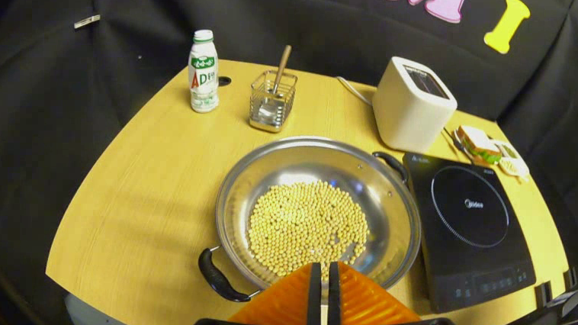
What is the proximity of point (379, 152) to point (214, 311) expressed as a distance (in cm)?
40.7

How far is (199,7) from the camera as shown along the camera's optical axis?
595mm

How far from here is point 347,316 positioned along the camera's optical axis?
8.2cm

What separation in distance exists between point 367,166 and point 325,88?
398mm

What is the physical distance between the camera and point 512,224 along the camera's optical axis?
12.34 inches

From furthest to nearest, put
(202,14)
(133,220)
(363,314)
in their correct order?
(202,14)
(133,220)
(363,314)

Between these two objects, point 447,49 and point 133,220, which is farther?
point 447,49

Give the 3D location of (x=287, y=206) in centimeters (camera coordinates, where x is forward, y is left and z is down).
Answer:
(37.4, 0.3, 7.6)

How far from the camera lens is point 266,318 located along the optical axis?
0.275 ft

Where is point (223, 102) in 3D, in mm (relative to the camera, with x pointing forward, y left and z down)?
(563, 162, -159)

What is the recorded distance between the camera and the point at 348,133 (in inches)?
21.43

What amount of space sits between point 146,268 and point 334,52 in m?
0.818

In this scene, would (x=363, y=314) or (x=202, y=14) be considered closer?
(x=363, y=314)

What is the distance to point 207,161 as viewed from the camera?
432 millimetres

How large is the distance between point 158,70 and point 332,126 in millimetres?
686

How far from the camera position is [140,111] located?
0.483 m

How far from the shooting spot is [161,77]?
780mm

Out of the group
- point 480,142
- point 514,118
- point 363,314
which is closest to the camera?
point 363,314

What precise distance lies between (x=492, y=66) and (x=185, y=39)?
3.781 feet

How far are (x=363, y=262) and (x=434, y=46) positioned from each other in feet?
2.643

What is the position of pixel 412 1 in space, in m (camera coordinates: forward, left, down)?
(0.541, -0.360, -0.575)

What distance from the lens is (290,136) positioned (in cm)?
50.9

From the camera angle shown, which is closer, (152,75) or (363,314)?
(363,314)
